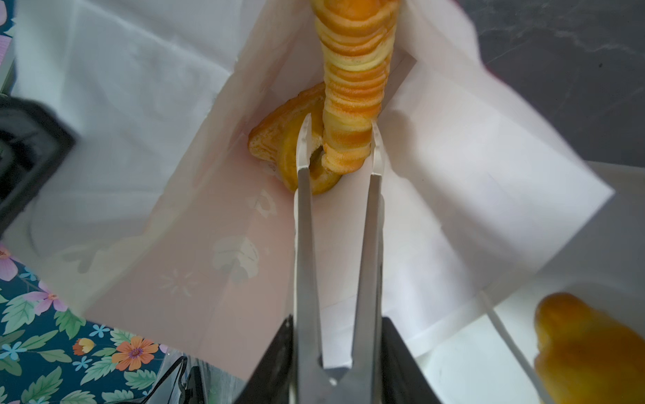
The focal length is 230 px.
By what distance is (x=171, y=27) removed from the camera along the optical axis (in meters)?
0.08

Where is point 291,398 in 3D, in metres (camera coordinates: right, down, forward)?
(-0.008, 0.051, 0.067)

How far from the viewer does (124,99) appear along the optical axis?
88 mm

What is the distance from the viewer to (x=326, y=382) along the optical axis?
0.07 meters

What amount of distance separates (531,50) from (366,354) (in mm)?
232

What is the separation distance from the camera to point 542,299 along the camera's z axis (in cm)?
11.8

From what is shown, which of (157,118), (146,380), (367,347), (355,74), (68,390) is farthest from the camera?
(146,380)

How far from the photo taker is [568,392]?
0.09 m

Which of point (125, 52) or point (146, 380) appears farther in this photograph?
point (146, 380)

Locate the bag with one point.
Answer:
[203,228]

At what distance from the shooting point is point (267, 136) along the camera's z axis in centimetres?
23.5

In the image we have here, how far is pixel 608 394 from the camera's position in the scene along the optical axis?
0.08m

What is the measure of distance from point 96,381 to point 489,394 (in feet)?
2.74

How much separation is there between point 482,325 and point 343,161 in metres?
0.14

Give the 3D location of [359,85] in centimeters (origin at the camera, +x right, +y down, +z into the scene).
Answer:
(2.3, -6.6, 14.0)

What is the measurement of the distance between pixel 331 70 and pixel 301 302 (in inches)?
4.72

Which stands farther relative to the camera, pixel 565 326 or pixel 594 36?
pixel 594 36

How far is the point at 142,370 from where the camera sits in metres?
0.65

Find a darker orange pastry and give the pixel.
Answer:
[275, 148]
